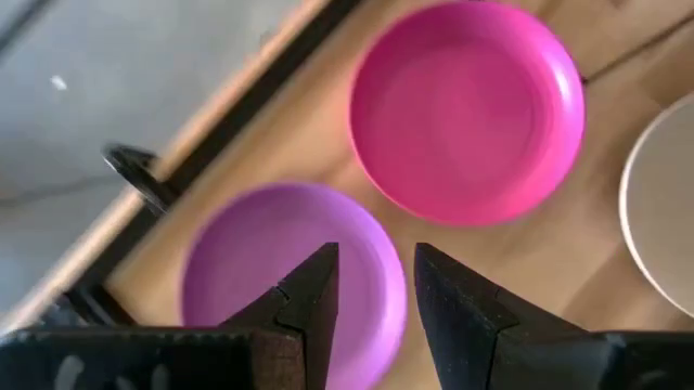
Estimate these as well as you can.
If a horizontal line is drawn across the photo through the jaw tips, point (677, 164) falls above it.
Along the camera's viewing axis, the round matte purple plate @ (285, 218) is 32.3 centimetres out.
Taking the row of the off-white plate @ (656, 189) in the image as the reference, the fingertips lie below it.
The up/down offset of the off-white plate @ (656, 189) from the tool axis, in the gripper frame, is 4.0 centimetres down.
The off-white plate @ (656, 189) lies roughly 32.3 centimetres from the fingertips.
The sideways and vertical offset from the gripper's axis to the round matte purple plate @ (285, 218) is 6.9 centimetres to the left and 7.2 centimetres down.
